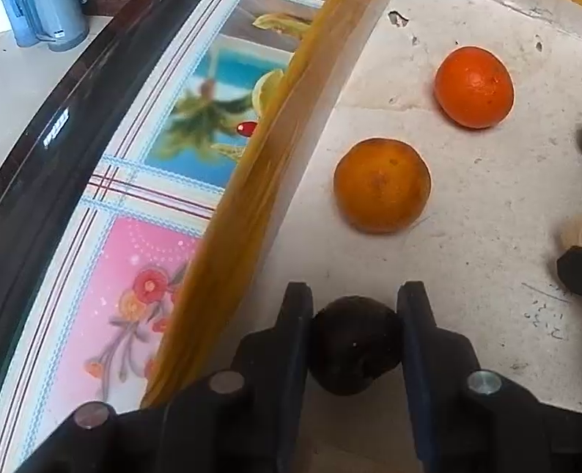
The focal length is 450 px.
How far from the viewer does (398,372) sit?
134 mm

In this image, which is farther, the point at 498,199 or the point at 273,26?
the point at 273,26

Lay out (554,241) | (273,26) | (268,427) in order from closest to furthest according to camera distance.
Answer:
(268,427) → (554,241) → (273,26)

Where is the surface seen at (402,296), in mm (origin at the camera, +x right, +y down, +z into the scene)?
(29, 16, 116)

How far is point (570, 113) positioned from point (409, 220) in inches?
4.76

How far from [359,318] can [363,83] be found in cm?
12.1

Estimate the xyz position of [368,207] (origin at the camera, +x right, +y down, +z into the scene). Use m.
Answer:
(0.024, -0.009, 0.138)

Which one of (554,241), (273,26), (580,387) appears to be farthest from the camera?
(273,26)

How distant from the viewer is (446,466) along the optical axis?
0.221 ft

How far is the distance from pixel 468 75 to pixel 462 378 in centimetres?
12.6

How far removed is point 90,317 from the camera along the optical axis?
0.142 metres

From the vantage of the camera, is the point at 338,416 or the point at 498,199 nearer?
the point at 338,416

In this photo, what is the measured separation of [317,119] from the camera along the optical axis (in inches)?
6.44

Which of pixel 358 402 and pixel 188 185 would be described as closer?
pixel 358 402

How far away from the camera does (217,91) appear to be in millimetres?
187

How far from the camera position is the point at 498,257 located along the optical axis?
0.152 metres

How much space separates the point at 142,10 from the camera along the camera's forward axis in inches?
8.47

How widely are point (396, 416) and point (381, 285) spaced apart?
0.044 m

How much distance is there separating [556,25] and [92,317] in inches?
11.03

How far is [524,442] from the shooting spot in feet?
0.202

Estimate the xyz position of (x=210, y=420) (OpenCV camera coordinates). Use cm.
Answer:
(-1.4, 3.2, 7.3)

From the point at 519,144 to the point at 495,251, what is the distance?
0.190 ft

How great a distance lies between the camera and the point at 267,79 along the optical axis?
0.628ft
